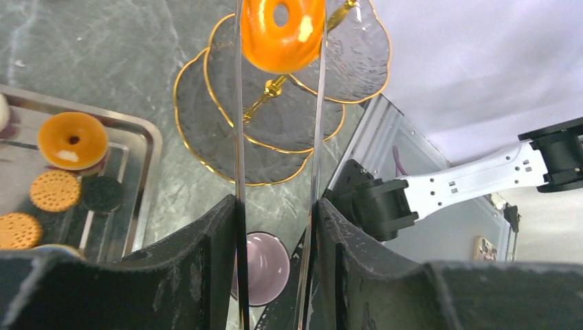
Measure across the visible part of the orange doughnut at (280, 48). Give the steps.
Physical size ≈ 4.1 cm
Opposite edges: (241, 37), (321, 37)
Size in the image = 321 − 241 = 80 px
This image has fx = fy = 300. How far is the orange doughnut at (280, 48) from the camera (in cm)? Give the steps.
Distance from the camera = focal length × physical size / size in the image = 300 × 4.1 / 80 = 15.4 cm
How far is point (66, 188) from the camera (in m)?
0.349
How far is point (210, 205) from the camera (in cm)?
43.7
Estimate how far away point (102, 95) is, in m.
0.403
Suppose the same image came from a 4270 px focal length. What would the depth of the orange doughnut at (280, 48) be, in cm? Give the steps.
Distance from the camera = focal length × physical size / size in the image = 4270 × 4.1 / 80 = 218.8 cm
